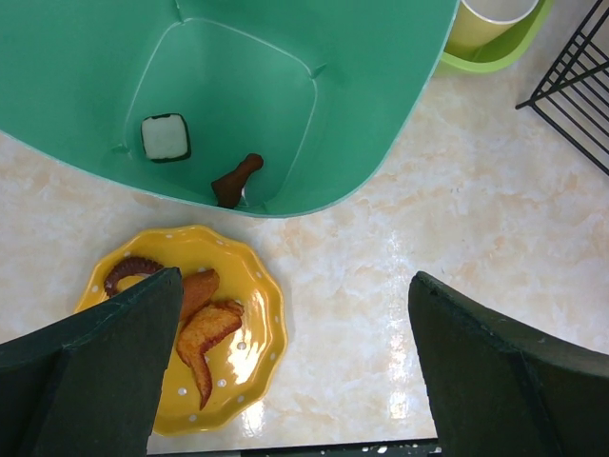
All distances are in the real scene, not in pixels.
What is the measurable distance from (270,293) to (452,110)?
0.906 ft

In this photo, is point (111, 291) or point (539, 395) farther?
point (111, 291)

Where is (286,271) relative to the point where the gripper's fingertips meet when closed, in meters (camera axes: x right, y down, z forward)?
(-0.013, 0.025, 0.269)

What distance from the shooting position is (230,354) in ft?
1.301

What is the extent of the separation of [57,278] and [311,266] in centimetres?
24.6

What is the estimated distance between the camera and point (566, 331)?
466mm

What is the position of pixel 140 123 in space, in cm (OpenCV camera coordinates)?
(-16.1, -10.3, 39.6)

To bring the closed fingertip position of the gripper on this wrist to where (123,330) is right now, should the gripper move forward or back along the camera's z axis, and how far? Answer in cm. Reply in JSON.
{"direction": "back", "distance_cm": 5.0}

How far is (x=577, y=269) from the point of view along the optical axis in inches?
18.48

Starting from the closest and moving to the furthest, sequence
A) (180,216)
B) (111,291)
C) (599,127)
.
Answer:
(111,291) < (180,216) < (599,127)

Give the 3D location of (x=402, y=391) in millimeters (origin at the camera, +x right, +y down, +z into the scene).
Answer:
(103, 172, 435)

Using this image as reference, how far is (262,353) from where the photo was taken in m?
0.401

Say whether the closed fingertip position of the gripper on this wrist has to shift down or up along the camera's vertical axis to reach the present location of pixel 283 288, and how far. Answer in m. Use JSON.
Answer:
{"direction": "down", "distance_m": 0.042}

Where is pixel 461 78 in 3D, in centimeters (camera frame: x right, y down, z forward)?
(17.1, -16.4, 45.2)

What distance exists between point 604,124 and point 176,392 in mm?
548

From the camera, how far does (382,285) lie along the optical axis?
0.434 metres

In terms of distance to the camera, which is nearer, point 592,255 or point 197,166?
point 197,166

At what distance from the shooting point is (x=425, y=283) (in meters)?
0.131

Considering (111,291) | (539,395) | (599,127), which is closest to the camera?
(539,395)

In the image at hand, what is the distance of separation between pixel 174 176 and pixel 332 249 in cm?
17.5

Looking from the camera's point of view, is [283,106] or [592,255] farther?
[592,255]

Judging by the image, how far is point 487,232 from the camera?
45.3cm

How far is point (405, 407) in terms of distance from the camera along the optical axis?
435mm

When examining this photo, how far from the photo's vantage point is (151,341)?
0.390 ft

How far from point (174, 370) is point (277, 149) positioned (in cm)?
23.9

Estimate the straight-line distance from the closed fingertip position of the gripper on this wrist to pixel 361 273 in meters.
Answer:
0.289

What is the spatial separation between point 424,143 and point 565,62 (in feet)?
0.635
